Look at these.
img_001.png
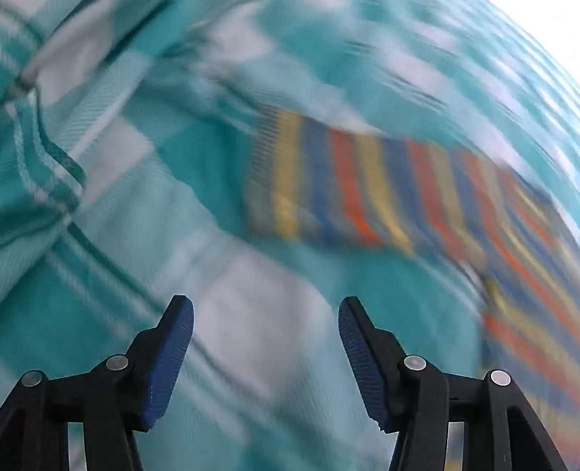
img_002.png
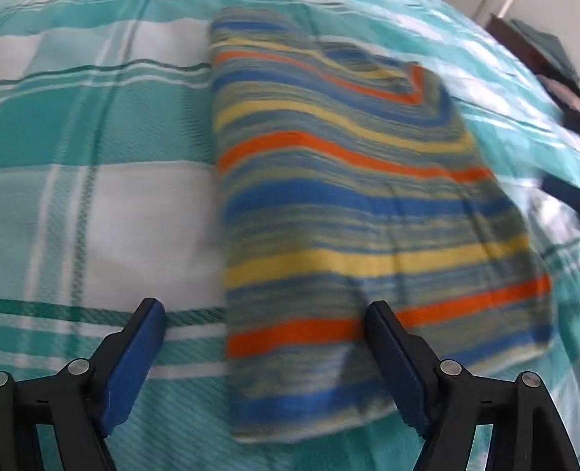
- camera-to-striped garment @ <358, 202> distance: 12 centimetres.
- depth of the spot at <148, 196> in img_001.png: 17 centimetres.
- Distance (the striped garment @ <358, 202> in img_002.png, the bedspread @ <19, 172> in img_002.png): 17 centimetres.
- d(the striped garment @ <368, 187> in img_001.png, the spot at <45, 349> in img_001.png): 24 centimetres.
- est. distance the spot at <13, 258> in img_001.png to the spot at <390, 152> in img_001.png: 28 centimetres.
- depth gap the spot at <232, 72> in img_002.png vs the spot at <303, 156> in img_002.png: 3 centimetres.
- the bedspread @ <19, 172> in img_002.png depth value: 11 centimetres.
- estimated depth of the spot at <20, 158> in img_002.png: 11 centimetres.
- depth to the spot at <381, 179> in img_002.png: 14 centimetres.
